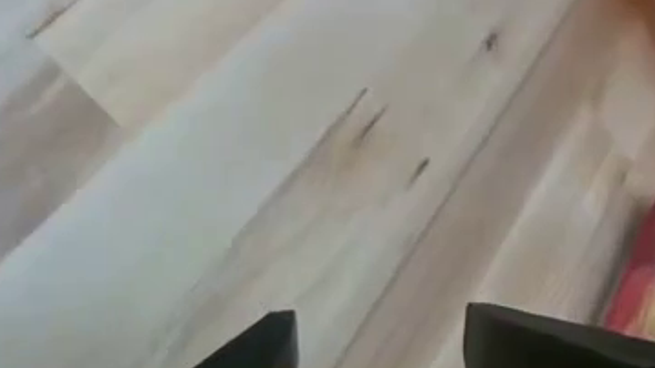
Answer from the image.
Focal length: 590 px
The distance from the camera to the spot at pixel (592, 70) is 0.312 m.
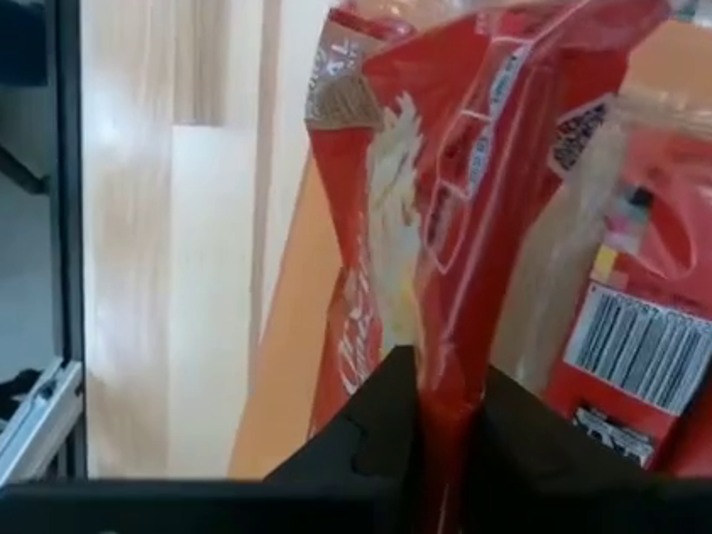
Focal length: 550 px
The distance from the camera to the spot at pixel (185, 151) is 0.233 m.
